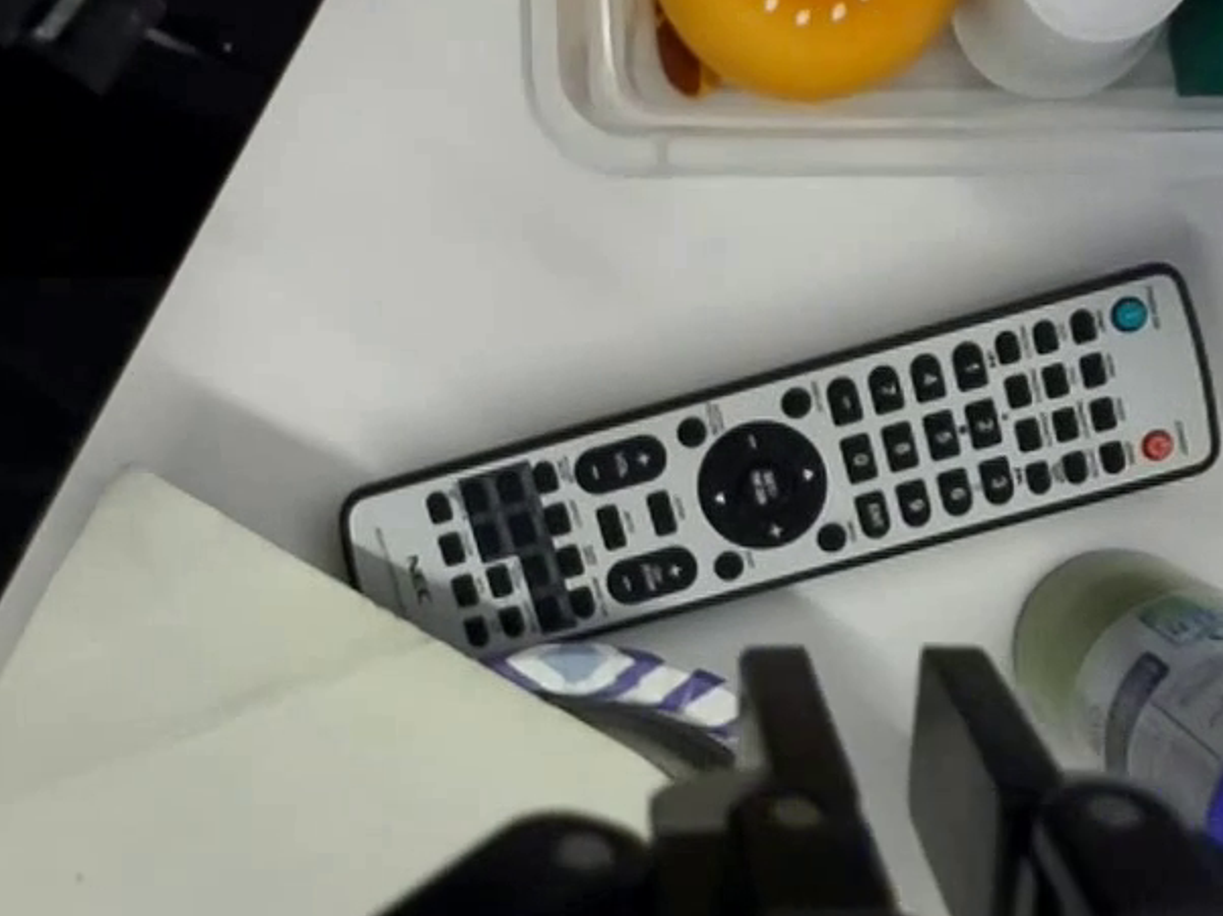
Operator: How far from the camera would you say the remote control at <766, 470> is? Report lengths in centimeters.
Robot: 36.2 centimeters
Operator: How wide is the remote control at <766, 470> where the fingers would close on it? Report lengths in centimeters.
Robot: 5.0 centimeters
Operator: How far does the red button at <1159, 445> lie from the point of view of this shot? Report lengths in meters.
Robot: 0.360 meters
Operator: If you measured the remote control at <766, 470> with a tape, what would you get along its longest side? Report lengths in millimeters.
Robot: 209 millimeters
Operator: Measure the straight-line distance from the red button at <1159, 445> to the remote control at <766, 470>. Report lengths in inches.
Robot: 3.7 inches
